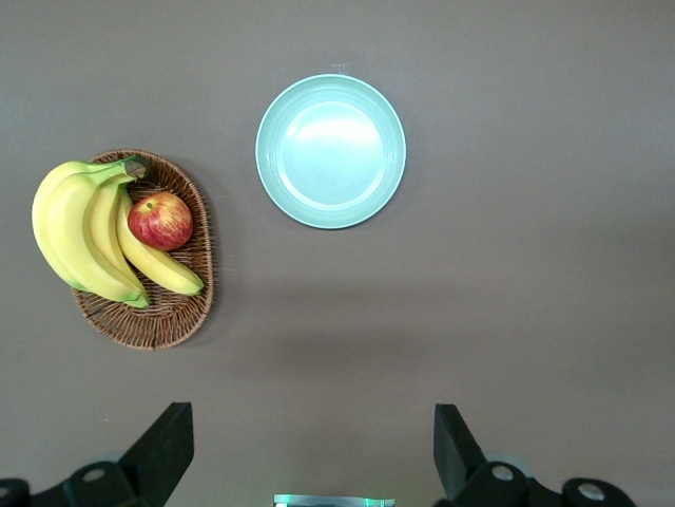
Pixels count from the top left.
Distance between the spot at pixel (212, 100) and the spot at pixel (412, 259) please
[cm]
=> 35.1 cm
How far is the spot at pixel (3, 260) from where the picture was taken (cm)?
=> 59.9 cm
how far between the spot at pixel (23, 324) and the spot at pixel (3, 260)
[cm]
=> 10.1 cm
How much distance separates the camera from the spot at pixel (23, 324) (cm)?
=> 61.6 cm
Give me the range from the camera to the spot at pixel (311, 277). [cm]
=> 59.0 cm
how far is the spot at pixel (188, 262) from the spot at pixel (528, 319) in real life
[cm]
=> 49.7 cm
